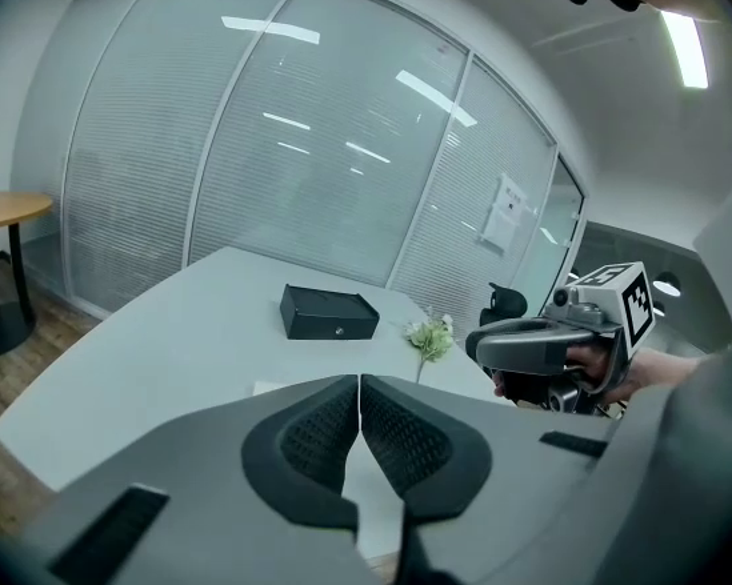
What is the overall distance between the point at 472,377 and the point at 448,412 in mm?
634

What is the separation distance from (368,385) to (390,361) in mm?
445

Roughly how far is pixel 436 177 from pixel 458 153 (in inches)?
8.94

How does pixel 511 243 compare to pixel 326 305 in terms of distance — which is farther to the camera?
pixel 511 243

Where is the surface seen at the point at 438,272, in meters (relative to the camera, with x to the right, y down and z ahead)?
(0.469, -0.127, 1.273)

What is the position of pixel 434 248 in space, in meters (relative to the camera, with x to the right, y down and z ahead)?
(0.421, -0.269, 1.197)

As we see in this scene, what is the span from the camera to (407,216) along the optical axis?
1.071 meters

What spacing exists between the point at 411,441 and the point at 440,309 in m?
1.428

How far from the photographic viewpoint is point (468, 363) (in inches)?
26.14

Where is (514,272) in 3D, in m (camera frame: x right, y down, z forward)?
(1.262, -0.155, 1.504)

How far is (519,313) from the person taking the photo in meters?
1.050

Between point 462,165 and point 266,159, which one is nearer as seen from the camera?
point 266,159

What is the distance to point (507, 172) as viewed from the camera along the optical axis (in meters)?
1.132

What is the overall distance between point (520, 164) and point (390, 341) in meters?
1.635

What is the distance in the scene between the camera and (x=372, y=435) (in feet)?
0.315

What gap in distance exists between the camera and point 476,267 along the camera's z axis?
1.354 metres

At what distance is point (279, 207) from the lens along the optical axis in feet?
2.883

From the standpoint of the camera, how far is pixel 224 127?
0.648 meters

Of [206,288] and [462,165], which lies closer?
[206,288]

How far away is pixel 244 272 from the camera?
68.5 centimetres

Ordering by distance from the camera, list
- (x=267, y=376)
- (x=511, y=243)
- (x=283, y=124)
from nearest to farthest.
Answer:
(x=267, y=376), (x=283, y=124), (x=511, y=243)

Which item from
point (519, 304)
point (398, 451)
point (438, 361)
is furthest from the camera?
point (519, 304)

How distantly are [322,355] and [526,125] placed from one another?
2.032 meters
